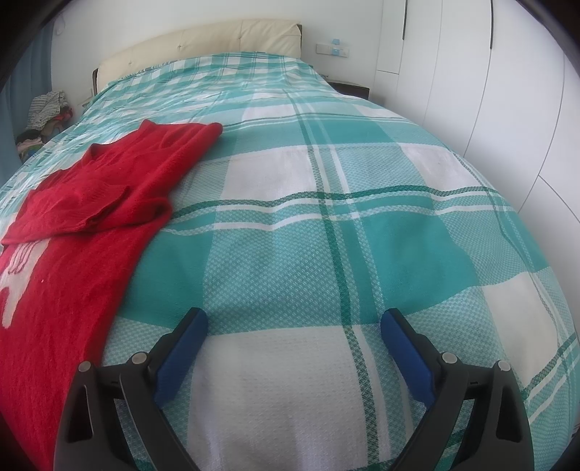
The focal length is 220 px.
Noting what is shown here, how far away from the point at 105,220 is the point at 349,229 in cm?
18.2

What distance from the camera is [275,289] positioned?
0.108m

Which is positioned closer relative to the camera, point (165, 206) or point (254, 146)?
point (165, 206)

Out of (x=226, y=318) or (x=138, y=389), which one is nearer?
(x=138, y=389)

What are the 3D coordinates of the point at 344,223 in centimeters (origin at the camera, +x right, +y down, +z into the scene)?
(3.3, -1.6, 13.9)

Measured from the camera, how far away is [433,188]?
15.9 centimetres

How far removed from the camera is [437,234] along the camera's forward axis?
0.425ft

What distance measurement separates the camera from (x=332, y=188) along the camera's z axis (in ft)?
0.532

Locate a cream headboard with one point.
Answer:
(203, 39)

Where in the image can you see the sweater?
[73,232]

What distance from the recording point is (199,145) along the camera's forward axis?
191mm

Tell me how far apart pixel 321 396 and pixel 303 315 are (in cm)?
3.9

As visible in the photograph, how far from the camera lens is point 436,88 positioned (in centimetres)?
79.0

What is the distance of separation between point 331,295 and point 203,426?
8.6 cm

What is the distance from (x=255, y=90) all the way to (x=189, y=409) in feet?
2.184

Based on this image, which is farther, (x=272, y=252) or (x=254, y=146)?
(x=254, y=146)

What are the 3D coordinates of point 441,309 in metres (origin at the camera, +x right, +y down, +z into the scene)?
(0.078, 0.032, 0.095)

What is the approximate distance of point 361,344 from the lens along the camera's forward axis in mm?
91

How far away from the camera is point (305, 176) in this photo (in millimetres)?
172

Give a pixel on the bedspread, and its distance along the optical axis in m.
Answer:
(326, 217), 0.143 m
